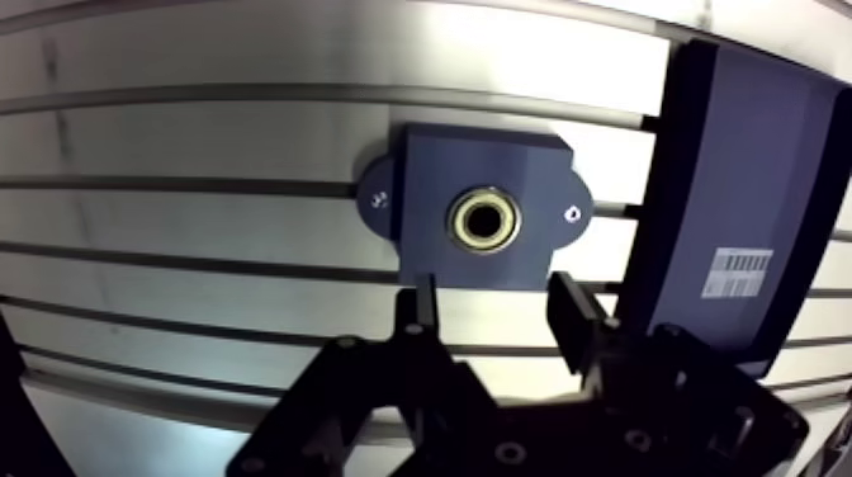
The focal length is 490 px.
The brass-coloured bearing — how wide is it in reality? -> Just about 1.3 in.
